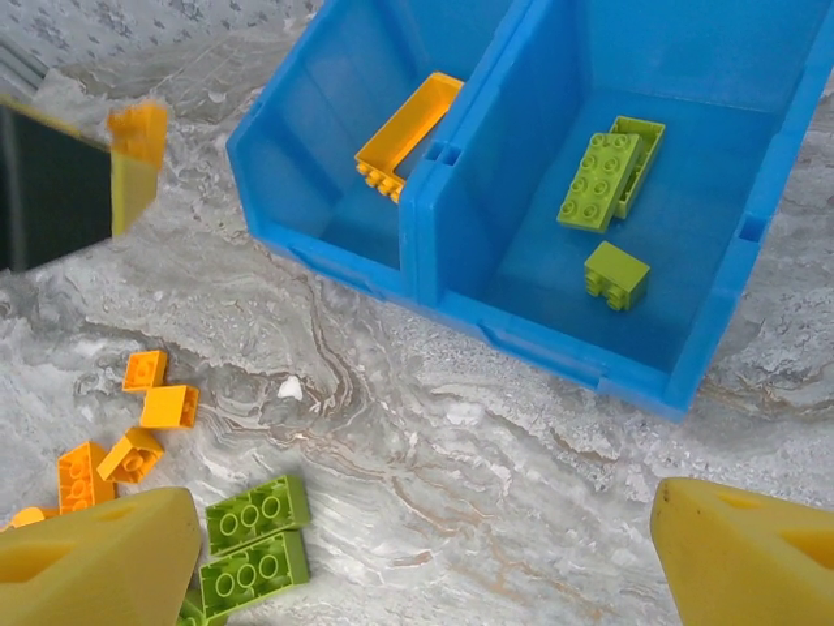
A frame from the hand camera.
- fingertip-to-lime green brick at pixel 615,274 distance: 9 inches
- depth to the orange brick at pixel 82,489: 15 inches
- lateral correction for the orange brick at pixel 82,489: left
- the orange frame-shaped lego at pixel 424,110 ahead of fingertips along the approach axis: 15 inches
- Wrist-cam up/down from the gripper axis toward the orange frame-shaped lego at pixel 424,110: up
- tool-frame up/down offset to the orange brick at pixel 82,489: down by 8 inches
